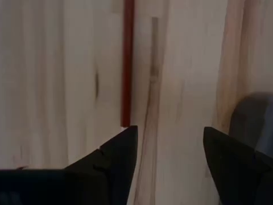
<question>Going 2.5 centimetres along the direction the fingers point: short of the pencil near (126, 63) still? Return a boolean.</question>
<answer>true</answer>
<question>In the wrist camera's image, what's the vertical gap between the pencil near (126, 63) and the gripper's pointing direction in centimeters? A rough figure will do.</question>
<answer>4 up</answer>
<question>The pencil near (126, 63) sits on which side of the fingers, left or right?</question>
<answer>left</answer>
